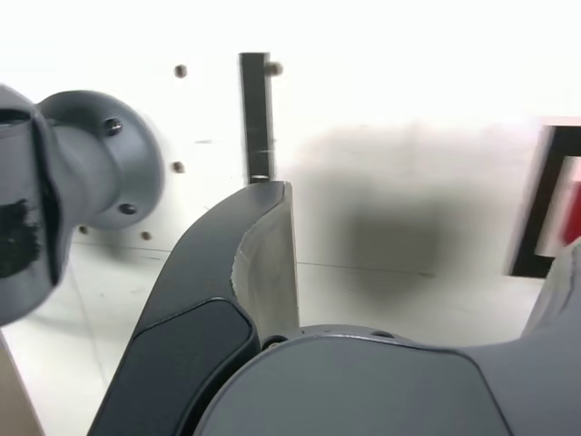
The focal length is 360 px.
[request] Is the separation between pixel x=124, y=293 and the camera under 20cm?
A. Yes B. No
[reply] B. No
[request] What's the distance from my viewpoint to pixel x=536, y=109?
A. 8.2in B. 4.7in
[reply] A. 8.2in
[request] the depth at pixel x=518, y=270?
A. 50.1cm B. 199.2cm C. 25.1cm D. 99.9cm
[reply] C. 25.1cm
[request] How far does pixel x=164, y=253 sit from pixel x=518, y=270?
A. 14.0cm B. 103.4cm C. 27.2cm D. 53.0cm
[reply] C. 27.2cm
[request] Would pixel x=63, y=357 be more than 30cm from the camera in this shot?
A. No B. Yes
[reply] B. Yes
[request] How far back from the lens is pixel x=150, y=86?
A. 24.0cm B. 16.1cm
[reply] A. 24.0cm
